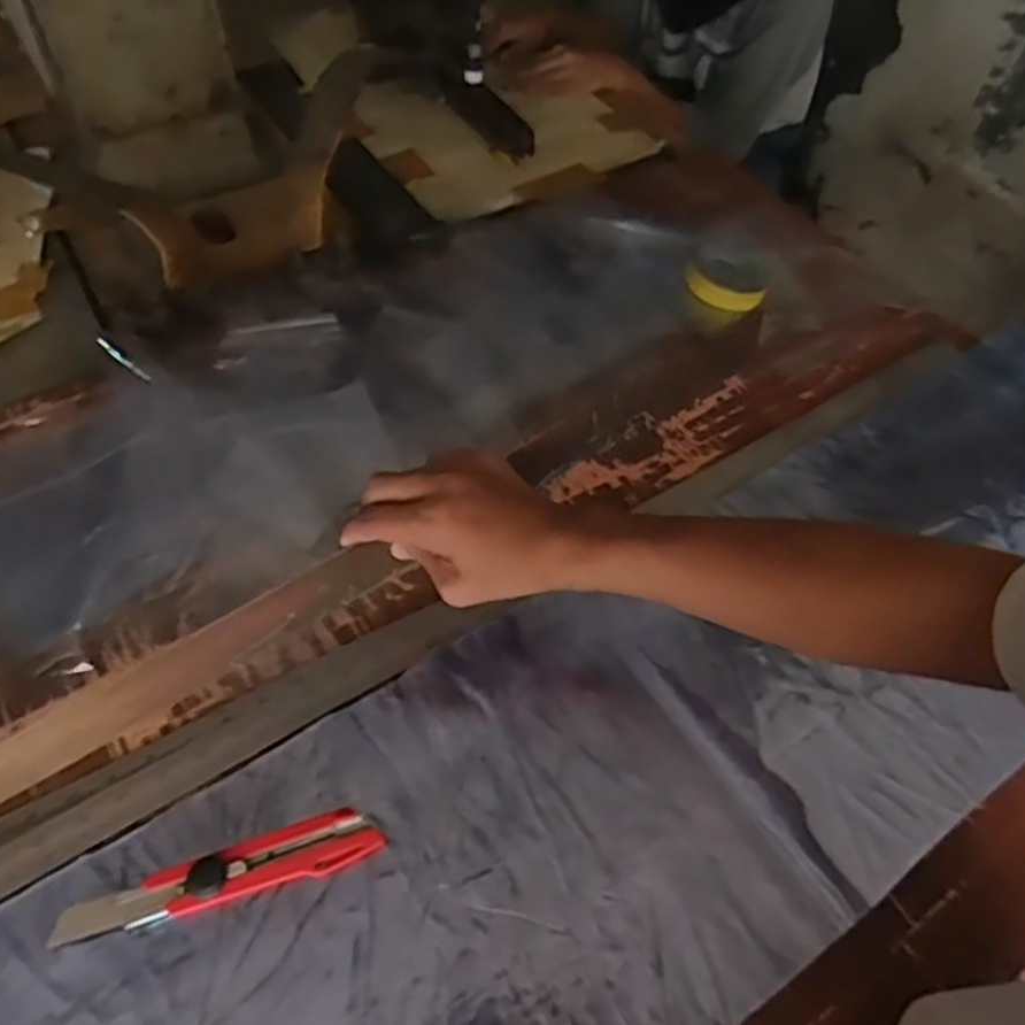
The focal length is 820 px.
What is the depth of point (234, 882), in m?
0.472
